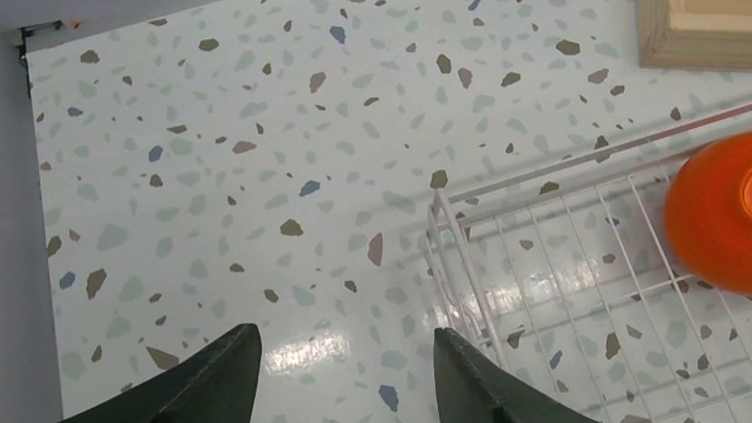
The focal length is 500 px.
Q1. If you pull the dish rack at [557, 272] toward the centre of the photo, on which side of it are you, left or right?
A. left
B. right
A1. A.

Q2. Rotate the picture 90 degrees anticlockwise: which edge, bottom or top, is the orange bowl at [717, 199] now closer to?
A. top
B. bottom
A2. A.

